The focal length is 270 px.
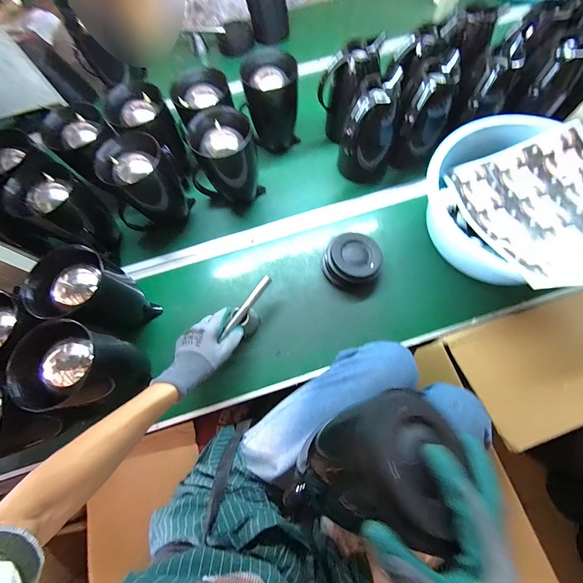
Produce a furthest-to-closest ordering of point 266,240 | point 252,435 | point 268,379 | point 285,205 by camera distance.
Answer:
point 285,205 > point 266,240 > point 268,379 > point 252,435

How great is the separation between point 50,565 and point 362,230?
872 millimetres

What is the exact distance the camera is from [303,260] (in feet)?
2.062

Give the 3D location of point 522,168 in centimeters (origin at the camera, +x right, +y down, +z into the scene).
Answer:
(49.0, -26.2, 56.2)

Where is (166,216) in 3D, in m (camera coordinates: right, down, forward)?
(-0.306, -0.184, 0.647)

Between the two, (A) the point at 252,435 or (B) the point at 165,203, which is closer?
(A) the point at 252,435

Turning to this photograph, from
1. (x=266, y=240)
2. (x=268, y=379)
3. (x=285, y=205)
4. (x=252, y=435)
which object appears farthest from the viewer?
(x=285, y=205)

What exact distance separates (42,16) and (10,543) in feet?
5.293

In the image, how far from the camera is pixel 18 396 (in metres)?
0.375

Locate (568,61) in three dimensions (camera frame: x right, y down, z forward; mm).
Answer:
(577, -478, 552)

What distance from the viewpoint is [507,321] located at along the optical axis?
55.2cm

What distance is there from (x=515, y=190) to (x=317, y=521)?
733 mm

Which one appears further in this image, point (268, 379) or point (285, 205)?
point (285, 205)

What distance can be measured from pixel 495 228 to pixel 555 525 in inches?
32.07

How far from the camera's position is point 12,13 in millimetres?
920

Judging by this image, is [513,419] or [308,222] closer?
[513,419]

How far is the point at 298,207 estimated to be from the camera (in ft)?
2.450

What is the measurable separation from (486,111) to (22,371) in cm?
100.9

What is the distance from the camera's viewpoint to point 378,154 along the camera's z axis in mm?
643

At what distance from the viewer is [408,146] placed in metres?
0.646

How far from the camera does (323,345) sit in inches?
23.49

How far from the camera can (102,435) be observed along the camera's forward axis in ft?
1.122

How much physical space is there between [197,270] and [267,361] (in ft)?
0.881
